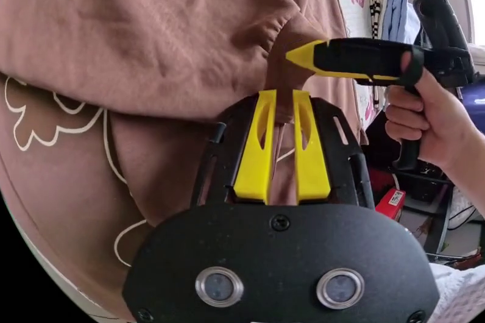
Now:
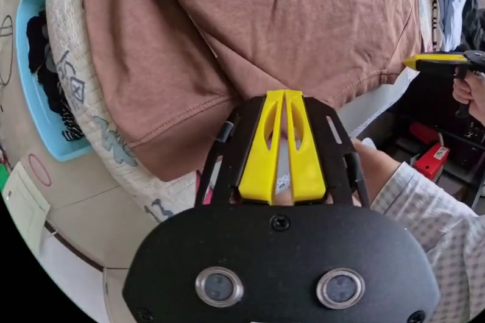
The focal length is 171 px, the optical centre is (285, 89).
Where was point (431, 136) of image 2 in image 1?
[385, 180]
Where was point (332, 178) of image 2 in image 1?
on the gripper
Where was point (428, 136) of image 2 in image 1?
[381, 181]
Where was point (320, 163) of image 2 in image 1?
on the gripper
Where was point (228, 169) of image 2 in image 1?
on the gripper
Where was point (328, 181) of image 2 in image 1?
on the gripper
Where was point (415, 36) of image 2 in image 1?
hidden
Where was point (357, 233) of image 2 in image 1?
on the gripper
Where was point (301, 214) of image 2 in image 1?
on the gripper
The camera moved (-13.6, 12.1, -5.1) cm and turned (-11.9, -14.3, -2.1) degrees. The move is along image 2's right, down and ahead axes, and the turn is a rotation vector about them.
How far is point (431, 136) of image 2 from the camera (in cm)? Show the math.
Match in image 1: (385, 180)
Lens distortion: too large to triangulate
Depth ≈ 92.3 cm
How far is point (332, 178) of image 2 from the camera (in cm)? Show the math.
Match in image 1: it moves with the camera, so can't triangulate
Depth ≈ 6.6 cm
